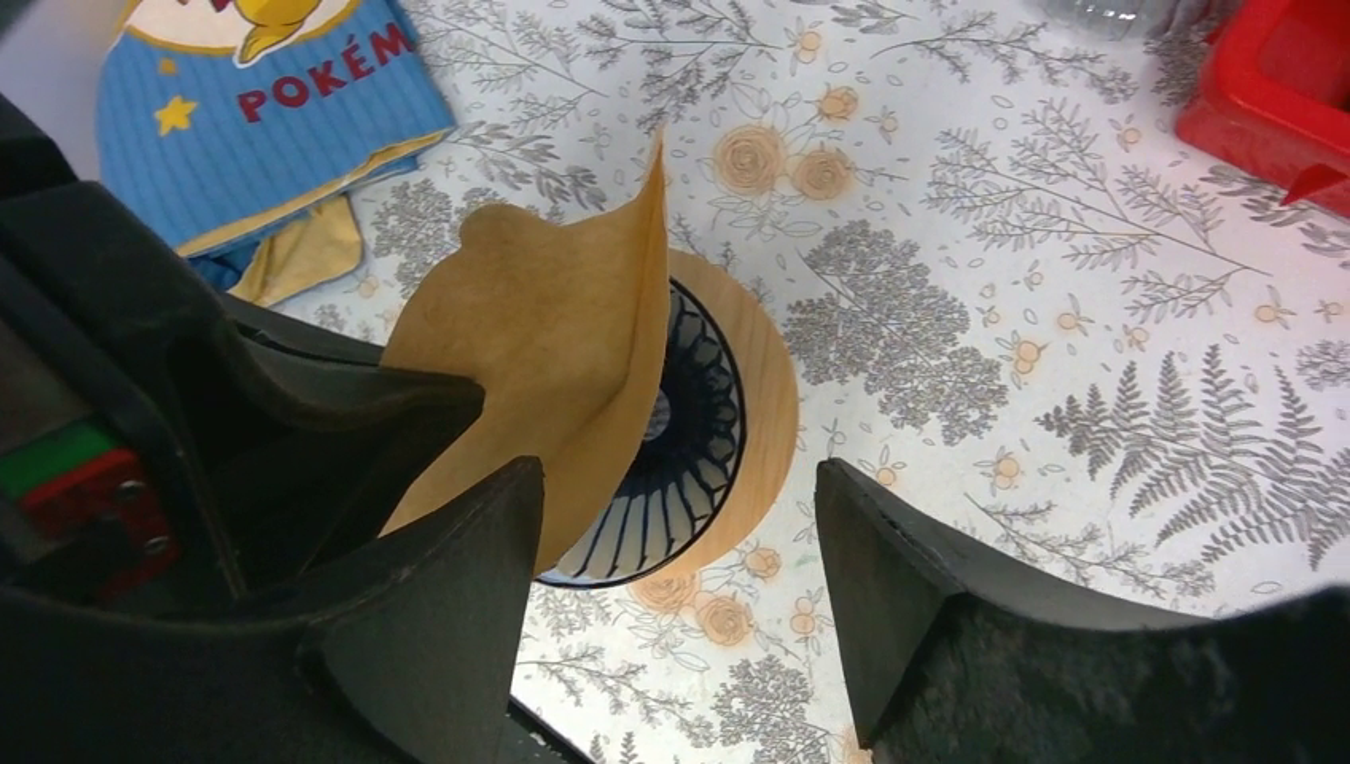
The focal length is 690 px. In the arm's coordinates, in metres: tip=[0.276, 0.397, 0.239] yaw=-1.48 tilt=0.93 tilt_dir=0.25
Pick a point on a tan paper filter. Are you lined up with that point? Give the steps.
Tan paper filter: at (537, 311)
Where the gripper would land if lowered vertically: (710, 462)
Error right in the picture ~ -0.039 m
Error up in the picture ~ 0.039 m
Picture right, in the arm's axes = (cos(yaw), sin(yaw)) = (cos(-1.48), sin(-1.48)) = (0.091, -0.996)
Picture up, in the arm's axes = (-sin(yaw), cos(yaw)) = (0.996, 0.091)
Move = error right * picture right + error up * picture up = -0.039 * (0.091, -0.996) + 0.039 * (0.996, 0.091) = (0.035, 0.042) m
New position = tip + move = (0.276, 0.397) + (0.035, 0.042) = (0.311, 0.439) m
Length of the move = sqrt(0.035**2 + 0.042**2) = 0.055 m
Lined up (within 0.02 m)? 0.055 >= 0.02, so no
